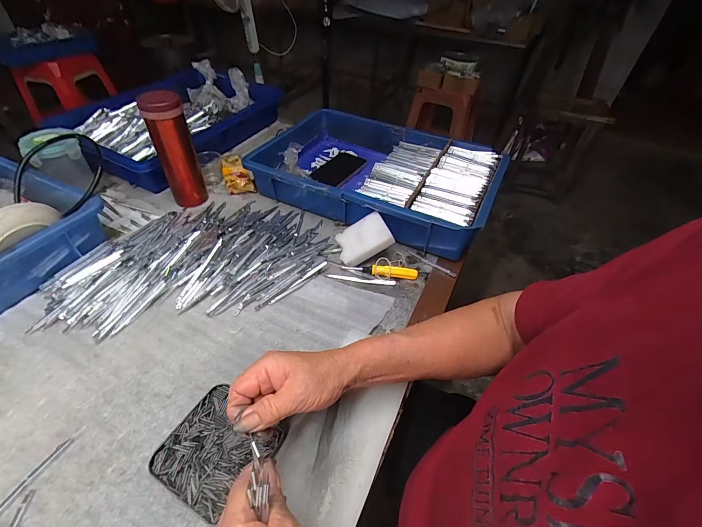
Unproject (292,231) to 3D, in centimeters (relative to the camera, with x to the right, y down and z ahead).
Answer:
(-10.1, -5.6, 57.3)

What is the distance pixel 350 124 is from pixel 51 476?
0.716 meters

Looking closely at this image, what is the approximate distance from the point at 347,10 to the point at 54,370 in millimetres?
1778

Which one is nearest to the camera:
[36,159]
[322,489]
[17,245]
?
[322,489]

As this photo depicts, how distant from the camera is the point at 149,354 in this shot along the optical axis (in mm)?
405

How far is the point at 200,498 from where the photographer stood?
300 millimetres

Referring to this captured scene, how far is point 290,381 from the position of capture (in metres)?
0.276

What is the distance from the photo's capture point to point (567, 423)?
0.207 meters

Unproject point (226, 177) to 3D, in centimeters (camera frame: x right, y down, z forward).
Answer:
(-23.8, -16.5, 63.5)

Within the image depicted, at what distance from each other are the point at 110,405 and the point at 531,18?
1.662 m

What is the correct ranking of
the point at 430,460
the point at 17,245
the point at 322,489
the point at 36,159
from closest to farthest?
the point at 322,489 < the point at 430,460 < the point at 17,245 < the point at 36,159

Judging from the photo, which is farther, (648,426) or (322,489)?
(322,489)

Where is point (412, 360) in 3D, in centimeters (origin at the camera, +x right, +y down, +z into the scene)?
(6.0, 9.4, 32.4)

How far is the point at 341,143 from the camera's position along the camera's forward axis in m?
0.768

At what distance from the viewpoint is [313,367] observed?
28.7 centimetres

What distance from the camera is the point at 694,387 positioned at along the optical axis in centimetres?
15.2

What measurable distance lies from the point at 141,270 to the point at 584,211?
5.734 feet

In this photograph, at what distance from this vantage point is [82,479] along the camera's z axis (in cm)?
31.6

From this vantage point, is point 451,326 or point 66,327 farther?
point 66,327

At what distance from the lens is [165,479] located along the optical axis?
12.22 inches

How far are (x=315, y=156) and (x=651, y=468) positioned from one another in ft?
2.333

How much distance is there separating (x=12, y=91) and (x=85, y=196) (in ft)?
5.392

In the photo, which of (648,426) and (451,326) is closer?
(648,426)
